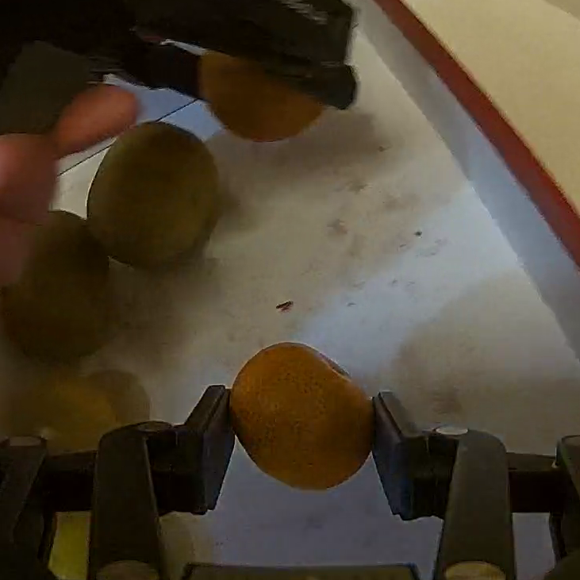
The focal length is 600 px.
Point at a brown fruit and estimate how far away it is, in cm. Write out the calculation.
Location: (251, 101)
Opposite edges: (199, 72), (300, 132)
Size in the image = √((300 - 199)² + (132 - 72)²) = 117 px
Physical size ≈ 4.8 cm
Distance from the camera = focal length · physical size / size in the image = 600 · 4.8 / 117 = 24.6 cm
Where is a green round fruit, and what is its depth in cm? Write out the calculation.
Location: (153, 190)
Opposite edges: (127, 263), (184, 130)
Size in the image = √((184 - 127)² + (263 - 130)²) = 145 px
Physical size ≈ 6.3 cm
Distance from the camera = focal length · physical size / size in the image = 600 · 6.3 / 145 = 26.1 cm
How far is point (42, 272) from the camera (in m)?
0.233
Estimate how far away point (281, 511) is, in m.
0.200
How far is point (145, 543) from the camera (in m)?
0.063
